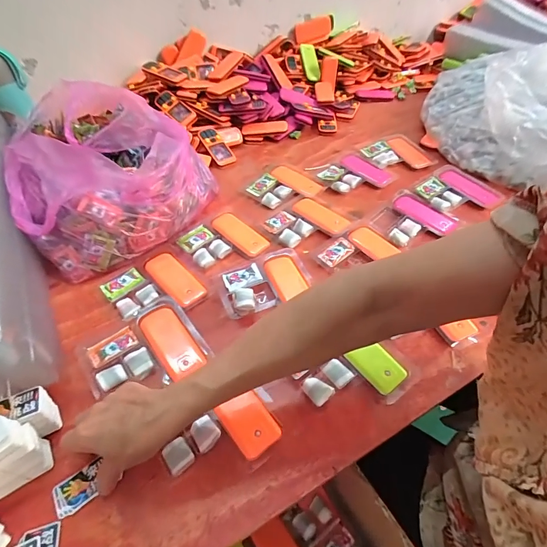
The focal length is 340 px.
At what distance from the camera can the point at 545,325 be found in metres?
0.221

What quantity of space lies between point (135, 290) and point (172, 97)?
498mm

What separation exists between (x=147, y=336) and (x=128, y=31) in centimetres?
82.5

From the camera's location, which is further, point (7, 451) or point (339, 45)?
point (339, 45)

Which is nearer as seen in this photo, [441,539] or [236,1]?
[441,539]

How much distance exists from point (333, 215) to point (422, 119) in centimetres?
44.1

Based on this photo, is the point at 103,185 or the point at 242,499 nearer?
the point at 242,499

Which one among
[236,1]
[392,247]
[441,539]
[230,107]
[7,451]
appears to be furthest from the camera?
[236,1]

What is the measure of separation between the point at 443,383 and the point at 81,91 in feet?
2.336

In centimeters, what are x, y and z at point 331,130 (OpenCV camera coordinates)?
(14.1, -34.6, 81.8)

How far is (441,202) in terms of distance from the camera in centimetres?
60.4

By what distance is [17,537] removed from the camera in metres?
0.301

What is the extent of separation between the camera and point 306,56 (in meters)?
0.914

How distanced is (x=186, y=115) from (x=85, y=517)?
0.718 m

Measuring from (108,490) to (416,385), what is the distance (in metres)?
0.339

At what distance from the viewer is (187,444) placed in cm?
33.9

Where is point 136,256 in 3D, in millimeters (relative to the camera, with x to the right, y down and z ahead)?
(-206, -26, 508)

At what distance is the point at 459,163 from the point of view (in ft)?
2.318

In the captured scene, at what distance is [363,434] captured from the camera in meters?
0.359

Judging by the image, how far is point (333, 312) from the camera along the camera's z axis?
27.7 cm

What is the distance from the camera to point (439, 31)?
3.738 feet

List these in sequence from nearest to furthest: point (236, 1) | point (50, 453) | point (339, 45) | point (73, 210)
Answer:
point (50, 453) < point (73, 210) < point (236, 1) < point (339, 45)

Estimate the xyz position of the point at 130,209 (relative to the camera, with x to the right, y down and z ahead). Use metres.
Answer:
(-0.205, -0.091, 0.483)
